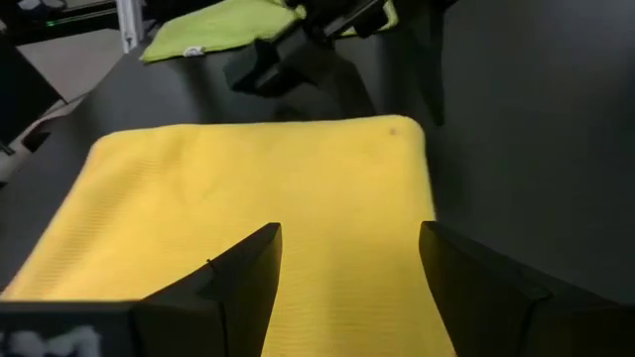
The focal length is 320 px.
Input: What's the spatial distance between the spot at pixel 357,220 and the spot at pixel 271,45, in cm? Format: JSON
Output: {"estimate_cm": 12.8}
Input: How far does the spot at pixel 108,58 lie from the point of view of this shot, in cm? Format: JSON
Output: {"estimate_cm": 269.5}
Input: what is distance of the spot at pixel 211,24 to the camera
(in cm) Format: JSON
Output: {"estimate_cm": 37.4}
Input: need distance the spot at pixel 376,189 to the spot at pixel 356,226
(in cm) Format: JSON
Output: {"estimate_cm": 2.6}
Input: Given the spot at pixel 356,226 and the spot at pixel 255,248, return the one farther from the camera. Format: JSON
Output: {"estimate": "spot at pixel 356,226"}
Input: Find the distance between the spot at pixel 211,24 and the spot at pixel 108,58. (in cm) Format: JSON
Output: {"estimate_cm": 297.3}
